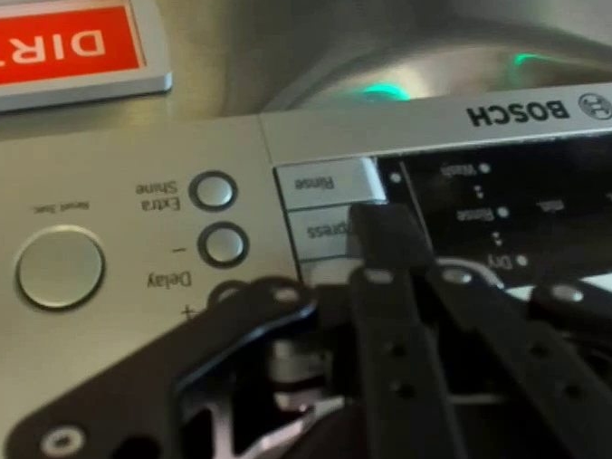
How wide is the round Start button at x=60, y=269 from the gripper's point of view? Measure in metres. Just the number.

0.021

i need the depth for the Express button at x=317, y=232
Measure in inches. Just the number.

6.9

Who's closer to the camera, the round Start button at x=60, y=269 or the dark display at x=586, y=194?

round Start button

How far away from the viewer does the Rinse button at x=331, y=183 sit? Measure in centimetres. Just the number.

18.4

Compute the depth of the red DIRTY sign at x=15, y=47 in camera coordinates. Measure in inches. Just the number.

8.3

